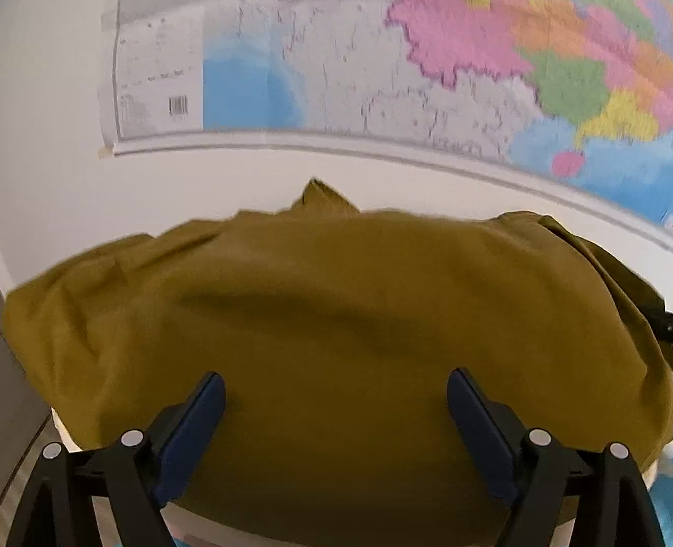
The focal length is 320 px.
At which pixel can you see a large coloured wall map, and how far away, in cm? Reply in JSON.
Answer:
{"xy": [385, 40], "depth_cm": 20.5}

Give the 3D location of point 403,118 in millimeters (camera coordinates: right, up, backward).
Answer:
(56, 131, -241)

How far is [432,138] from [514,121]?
77 mm

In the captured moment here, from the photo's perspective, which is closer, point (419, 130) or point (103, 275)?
point (103, 275)

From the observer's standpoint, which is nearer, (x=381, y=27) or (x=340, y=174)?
(x=381, y=27)

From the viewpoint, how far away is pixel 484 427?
0.080 metres

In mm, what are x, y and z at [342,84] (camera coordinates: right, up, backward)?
(6, 161, -234)

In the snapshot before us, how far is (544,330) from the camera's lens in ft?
0.443

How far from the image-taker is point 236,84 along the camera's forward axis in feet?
0.811

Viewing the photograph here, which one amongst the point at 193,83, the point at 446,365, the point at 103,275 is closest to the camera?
the point at 446,365

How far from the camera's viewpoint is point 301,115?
0.256m

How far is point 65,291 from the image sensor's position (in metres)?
0.139

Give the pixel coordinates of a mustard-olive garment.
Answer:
(334, 321)

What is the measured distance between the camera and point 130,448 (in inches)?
2.34

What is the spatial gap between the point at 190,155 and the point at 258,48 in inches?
5.26

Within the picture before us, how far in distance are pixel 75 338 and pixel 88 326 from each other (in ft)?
0.046

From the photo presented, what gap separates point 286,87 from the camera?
0.798 feet

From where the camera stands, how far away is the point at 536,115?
208 millimetres

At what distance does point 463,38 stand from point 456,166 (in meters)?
0.116
